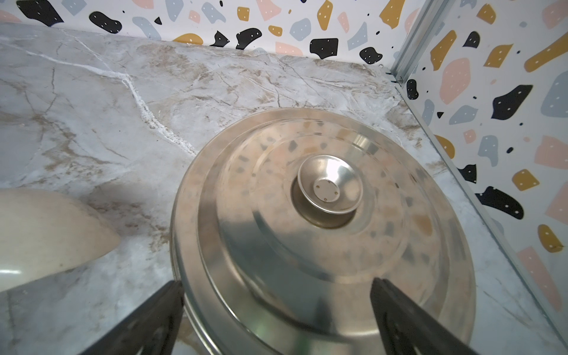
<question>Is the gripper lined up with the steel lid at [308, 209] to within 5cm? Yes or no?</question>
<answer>yes</answer>
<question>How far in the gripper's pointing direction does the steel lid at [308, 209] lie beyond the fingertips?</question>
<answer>0.072m</answer>
